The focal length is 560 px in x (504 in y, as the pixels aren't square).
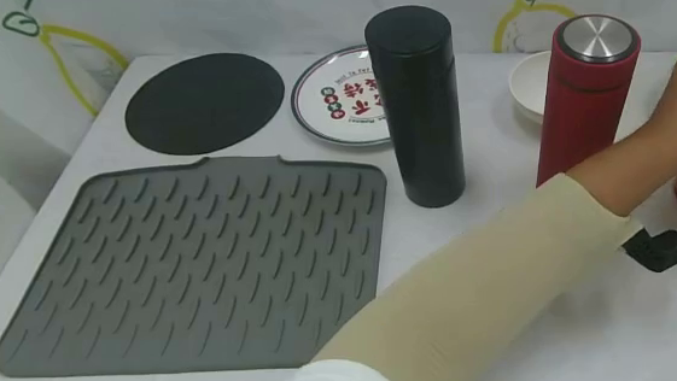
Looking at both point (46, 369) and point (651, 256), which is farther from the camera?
point (46, 369)

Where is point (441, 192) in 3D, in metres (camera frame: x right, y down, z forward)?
(0.101, 0.003, 0.562)

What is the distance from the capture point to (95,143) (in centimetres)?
72.4

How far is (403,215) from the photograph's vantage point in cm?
57.6

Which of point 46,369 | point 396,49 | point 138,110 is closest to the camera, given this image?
point 396,49

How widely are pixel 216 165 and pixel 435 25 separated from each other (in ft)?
1.116

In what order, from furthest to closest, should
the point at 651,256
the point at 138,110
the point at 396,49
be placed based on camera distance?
the point at 138,110, the point at 396,49, the point at 651,256

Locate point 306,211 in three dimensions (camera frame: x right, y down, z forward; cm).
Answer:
(-3.0, 2.3, 60.5)

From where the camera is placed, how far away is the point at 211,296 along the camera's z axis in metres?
0.571

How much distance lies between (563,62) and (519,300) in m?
0.195

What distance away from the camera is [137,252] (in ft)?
2.037

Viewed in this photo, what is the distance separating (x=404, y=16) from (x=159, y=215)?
0.359m

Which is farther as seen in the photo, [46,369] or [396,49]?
[46,369]

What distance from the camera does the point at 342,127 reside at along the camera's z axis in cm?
65.8

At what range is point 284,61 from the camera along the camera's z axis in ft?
2.611

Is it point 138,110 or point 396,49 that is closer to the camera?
point 396,49

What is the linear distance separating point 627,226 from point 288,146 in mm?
397

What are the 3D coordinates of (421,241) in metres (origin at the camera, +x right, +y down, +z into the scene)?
(0.080, 0.056, 0.557)

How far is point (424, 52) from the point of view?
0.414 m

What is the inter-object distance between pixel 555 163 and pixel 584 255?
133mm

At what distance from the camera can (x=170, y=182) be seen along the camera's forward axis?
2.182 ft

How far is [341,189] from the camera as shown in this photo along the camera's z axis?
611 millimetres

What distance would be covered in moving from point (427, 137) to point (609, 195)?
0.613 ft
